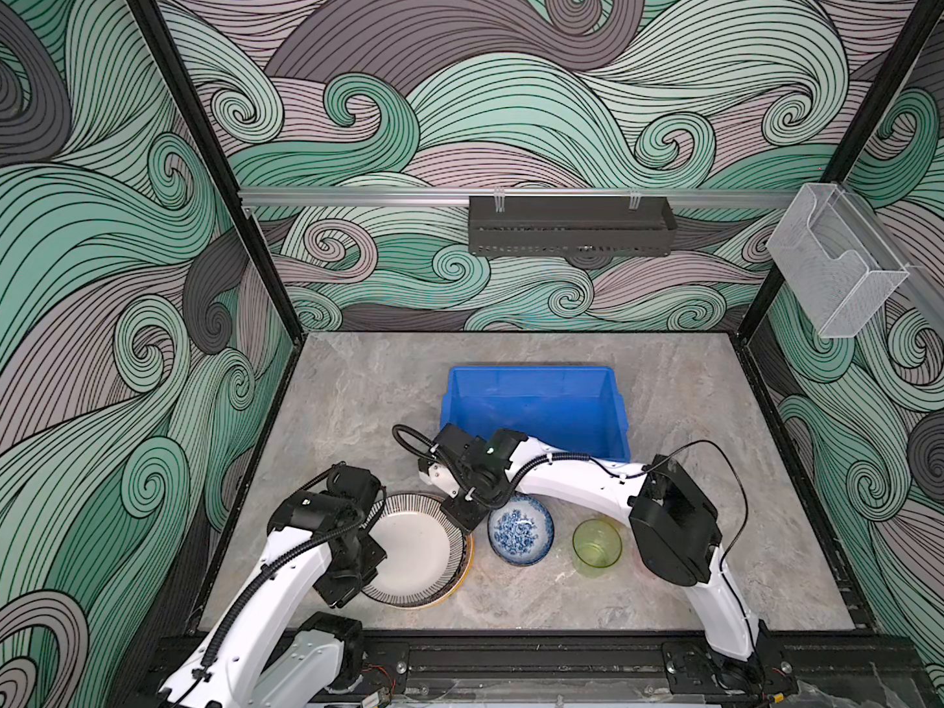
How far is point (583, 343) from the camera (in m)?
1.216
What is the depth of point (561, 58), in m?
0.792
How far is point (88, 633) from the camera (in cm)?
64.6
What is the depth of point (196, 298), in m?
0.875
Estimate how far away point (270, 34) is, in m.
0.773
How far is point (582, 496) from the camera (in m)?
0.569
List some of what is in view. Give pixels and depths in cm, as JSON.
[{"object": "green transparent cup", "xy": [597, 544], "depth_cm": 87.2}, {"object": "black base rail", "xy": [824, 663], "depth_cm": 76.1}]
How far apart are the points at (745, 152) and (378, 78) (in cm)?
69.9
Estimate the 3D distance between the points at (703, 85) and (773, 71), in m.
0.115
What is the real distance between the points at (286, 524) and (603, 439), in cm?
68.3
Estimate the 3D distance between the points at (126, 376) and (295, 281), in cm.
50.4
